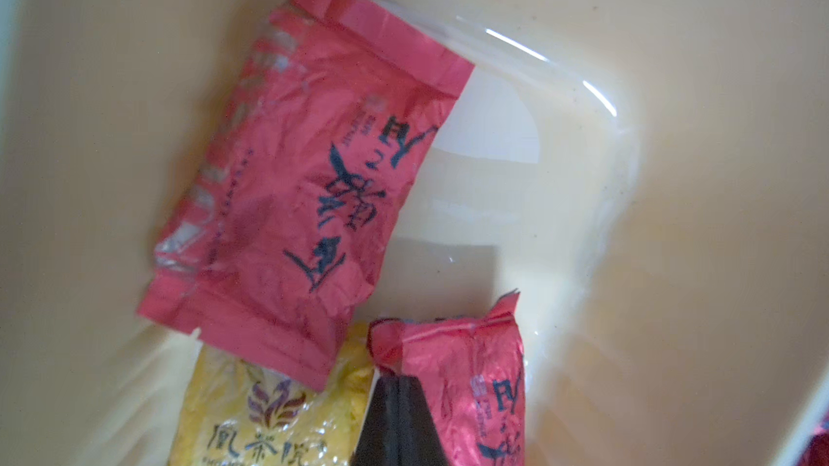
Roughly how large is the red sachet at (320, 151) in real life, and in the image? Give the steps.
Physical span ~ 9.6 cm
Edges: (224, 350), (388, 12)
Span in the image = sqrt((388 - 224)**2 + (350 - 12)**2) = 376 px
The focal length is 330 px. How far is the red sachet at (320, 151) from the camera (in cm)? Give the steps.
Depth = focal length * physical span / span in the image = 330 * 9.6 / 376 = 8.4 cm
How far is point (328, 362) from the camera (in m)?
0.09
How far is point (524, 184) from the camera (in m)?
0.12
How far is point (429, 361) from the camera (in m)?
0.10
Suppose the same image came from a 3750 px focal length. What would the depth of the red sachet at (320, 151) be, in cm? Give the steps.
Depth = focal length * physical span / span in the image = 3750 * 9.6 / 376 = 95.7 cm
